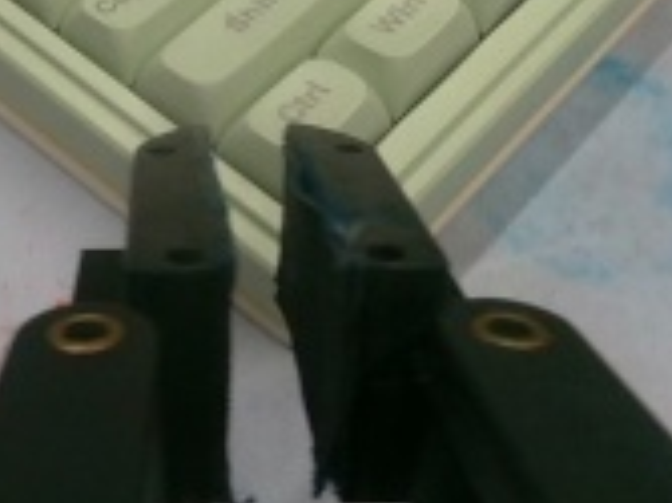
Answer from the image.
[request] Depth of point column 569, row 448 from the viewer, in meters? Round it. Reply in plain English.
[reply] Roughly 0.07 meters from the viewpoint.
[request] Report the point-to-point distance between point column 34, row 130 and point column 380, row 456. (in meters) Round it. Reply in plain English.
[reply] It's about 0.10 meters.
[request] Camera distance of point column 34, row 130, in meters? Round it. Reply in plain English.
[reply] It's 0.16 meters away.
[request] Can you estimate how far point column 537, row 122 is from point column 158, row 114, in meters? Round it. Reply in plain English.
[reply] Roughly 0.07 meters.
